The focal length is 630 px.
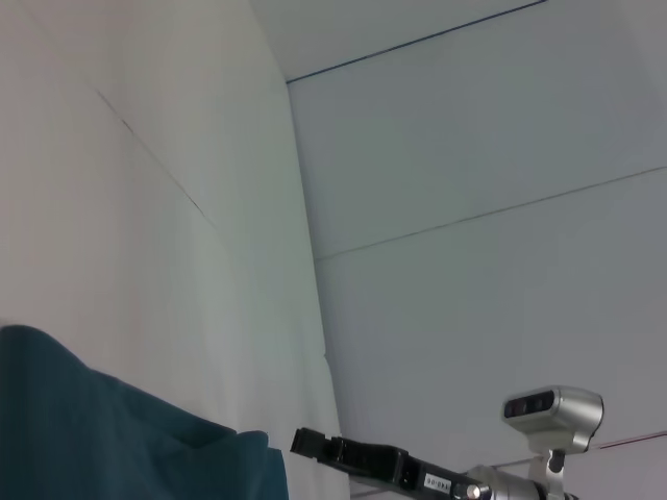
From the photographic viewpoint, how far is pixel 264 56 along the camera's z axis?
1097 millimetres

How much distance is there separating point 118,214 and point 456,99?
32.85 inches

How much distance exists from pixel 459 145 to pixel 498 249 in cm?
20.8

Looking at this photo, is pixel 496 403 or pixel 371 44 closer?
pixel 496 403

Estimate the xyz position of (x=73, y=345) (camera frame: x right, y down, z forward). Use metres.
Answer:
(-0.133, 0.048, 0.335)

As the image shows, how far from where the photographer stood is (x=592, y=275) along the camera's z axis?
94.2 cm

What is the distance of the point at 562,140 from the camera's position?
1043 millimetres

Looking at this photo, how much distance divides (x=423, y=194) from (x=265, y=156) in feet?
0.998

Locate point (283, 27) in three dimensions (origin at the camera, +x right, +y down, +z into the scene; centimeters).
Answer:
(-7.7, -40.6, 114.1)

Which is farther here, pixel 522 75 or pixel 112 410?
pixel 522 75

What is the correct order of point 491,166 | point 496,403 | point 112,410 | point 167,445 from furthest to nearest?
point 491,166
point 496,403
point 167,445
point 112,410

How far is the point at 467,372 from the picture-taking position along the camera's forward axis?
3.059 ft

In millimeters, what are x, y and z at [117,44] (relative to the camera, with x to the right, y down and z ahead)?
(-162, -163, 497)

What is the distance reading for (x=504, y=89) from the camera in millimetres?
1111

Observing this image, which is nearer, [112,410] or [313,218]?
[112,410]

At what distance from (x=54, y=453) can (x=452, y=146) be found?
919mm

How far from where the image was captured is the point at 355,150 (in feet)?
3.758

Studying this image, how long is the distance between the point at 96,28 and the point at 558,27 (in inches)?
35.88

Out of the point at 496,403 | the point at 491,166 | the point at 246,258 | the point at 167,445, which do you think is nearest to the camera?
the point at 167,445

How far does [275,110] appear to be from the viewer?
107.4 cm

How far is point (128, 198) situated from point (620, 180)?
0.808 meters

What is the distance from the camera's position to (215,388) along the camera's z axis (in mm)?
506

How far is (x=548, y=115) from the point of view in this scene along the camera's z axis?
106.9 cm
